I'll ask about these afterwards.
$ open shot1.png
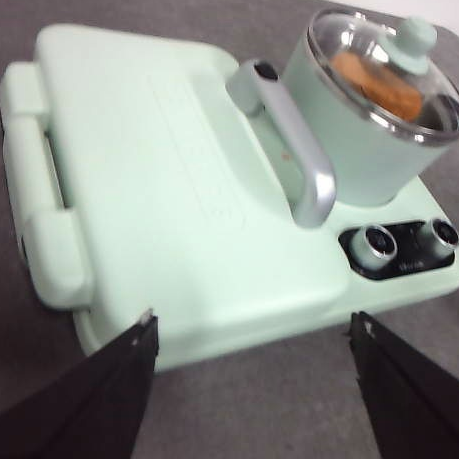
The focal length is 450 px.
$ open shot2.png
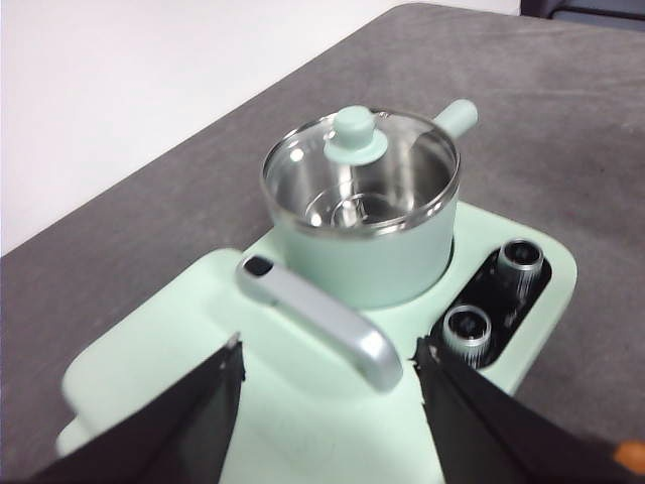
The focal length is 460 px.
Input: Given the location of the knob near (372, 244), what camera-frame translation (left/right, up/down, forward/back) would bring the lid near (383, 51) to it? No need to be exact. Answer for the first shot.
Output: Left: 12 millimeters; down: 153 millimeters; back: 14 millimeters
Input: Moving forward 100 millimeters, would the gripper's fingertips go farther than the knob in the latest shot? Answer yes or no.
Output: No
